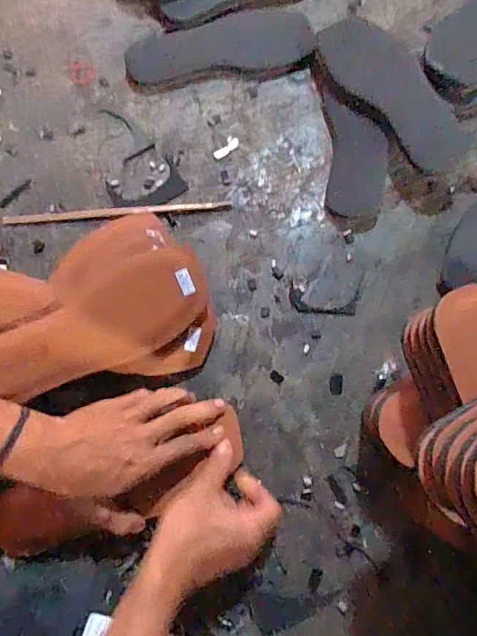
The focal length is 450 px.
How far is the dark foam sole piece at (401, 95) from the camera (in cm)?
55.6
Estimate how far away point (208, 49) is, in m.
0.559
